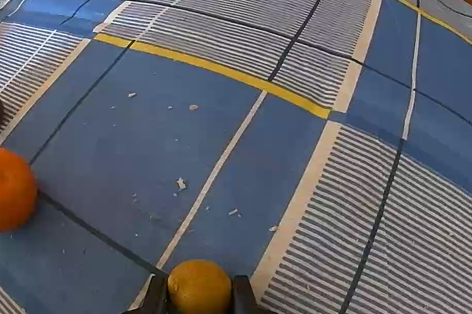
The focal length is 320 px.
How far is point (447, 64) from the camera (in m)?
0.153
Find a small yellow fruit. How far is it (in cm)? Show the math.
Location: (199, 291)
Edges: (168, 291), (231, 291)
Span in pixels = 231 − 168 = 63 px
Actual span ≈ 2.3 cm
Depth = focal length × actual span / span in pixels = 320 × 2.3 / 63 = 11.7 cm
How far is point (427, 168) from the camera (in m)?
0.129
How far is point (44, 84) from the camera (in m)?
0.183
